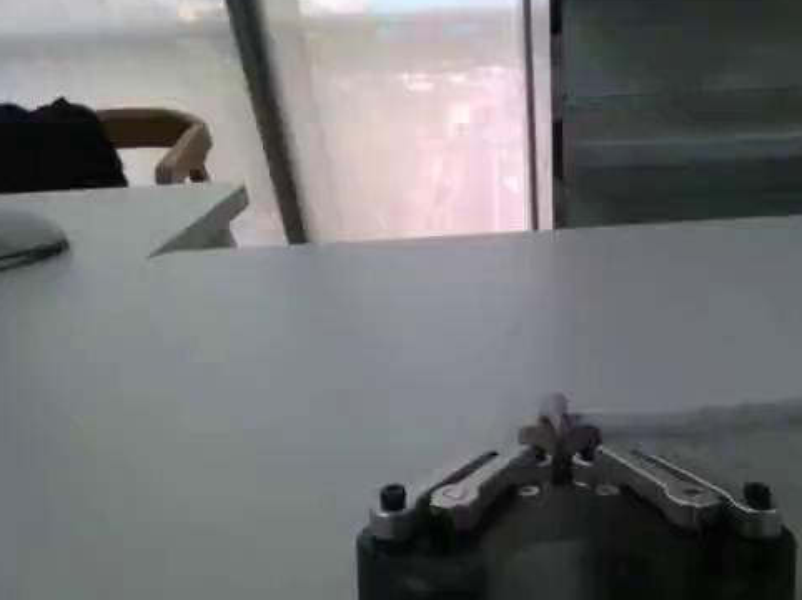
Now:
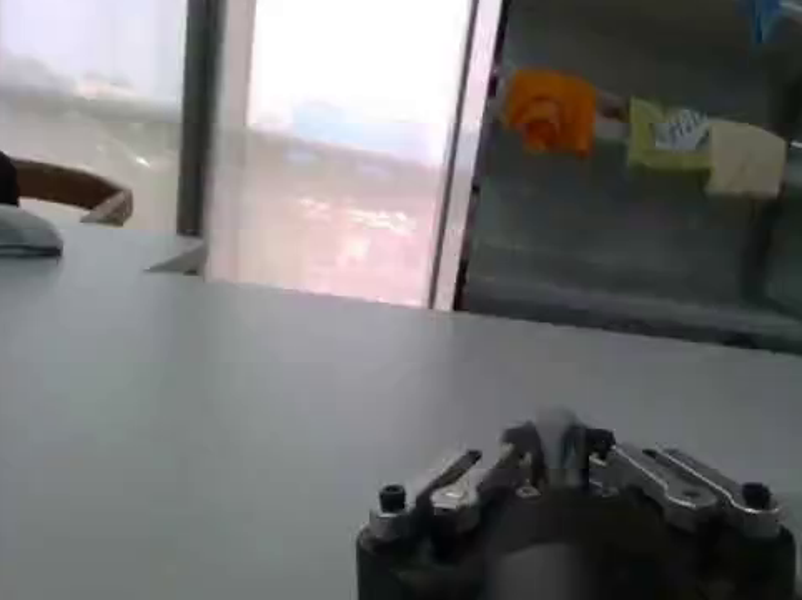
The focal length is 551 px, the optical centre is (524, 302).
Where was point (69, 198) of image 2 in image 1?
[152, 140]
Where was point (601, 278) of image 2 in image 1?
[736, 111]
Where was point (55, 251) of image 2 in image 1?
[60, 246]
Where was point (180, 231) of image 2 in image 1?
[267, 148]
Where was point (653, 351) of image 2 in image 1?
out of view
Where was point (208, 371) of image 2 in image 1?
[171, 450]
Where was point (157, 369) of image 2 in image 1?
[98, 463]
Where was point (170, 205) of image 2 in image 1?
[250, 122]
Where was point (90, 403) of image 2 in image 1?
out of view
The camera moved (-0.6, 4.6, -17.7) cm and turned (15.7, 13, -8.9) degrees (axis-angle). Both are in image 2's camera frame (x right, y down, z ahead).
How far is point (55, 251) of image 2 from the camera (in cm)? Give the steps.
Match in image 1: (60, 246)
Lens distortion: small
With the camera's turn undone = (60, 246) rotated by (-15.7, -13, 8.9) degrees = (-195, 302)
Shift in x = -195 - 55 = -250 px
Pixels from centre = -195 - 524 = -719 px
Depth = (focal length × move right - pixels from centre × move ahead) / shift = (551 × (-0.6) - (-719) × (-17.7)) / (-250) = (-330.6 - 12726.3) / (-250) = -13056.9 / (-250) = 52.2 cm
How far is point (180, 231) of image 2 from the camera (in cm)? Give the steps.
Match in image 1: (267, 148)
Lens distortion: small
With the camera's turn undone = (267, 148) rotated by (-15.7, -13, 8.9) degrees = (132, 242)
Shift in x = 132 - 180 = -48 px
Pixels from centre = 132 - 524 = -392 px
Depth = (focal length × move right - pixels from centre × move ahead) / shift = (551 × (-0.6) - (-392) × (-17.7)) / (-48) = (-330.6 - 6938.4) / (-48) = -7269 / (-48) = 151.4 cm
